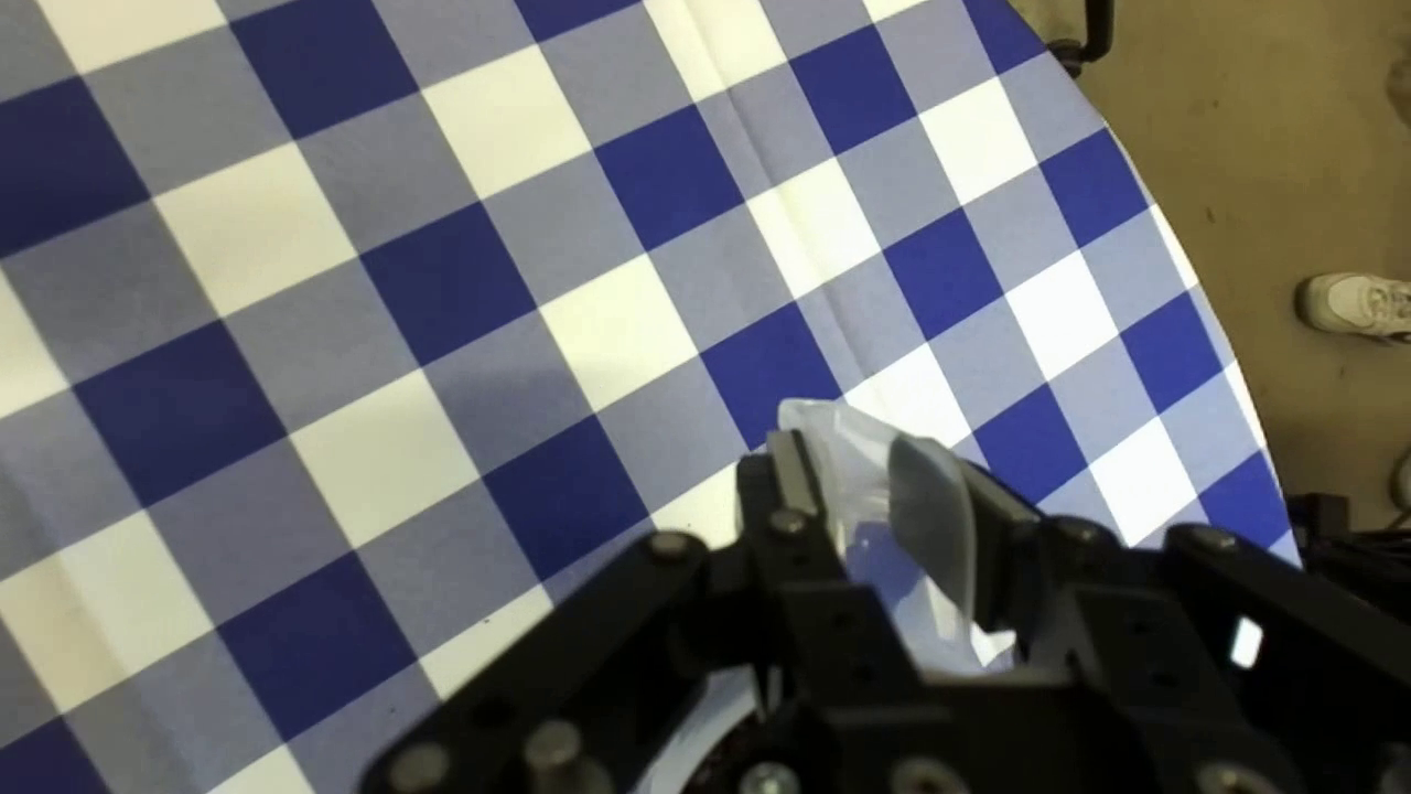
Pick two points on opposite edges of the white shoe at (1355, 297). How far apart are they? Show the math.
True size: about 11.6 cm
Edge pixels: (1350, 334), (1359, 273)
Apparent size = sqrt((1359 - 1350)^2 + (334 - 273)^2) = 62 px
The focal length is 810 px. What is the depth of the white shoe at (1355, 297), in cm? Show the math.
Depth = focal length * true size / apparent size = 810 * 11.6 / 62 = 151.5 cm
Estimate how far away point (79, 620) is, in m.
0.233
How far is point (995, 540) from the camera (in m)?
0.124
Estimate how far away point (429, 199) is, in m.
0.274
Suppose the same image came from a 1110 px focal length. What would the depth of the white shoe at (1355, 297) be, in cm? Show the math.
Depth = focal length * true size / apparent size = 1110 * 11.6 / 62 = 207.7 cm
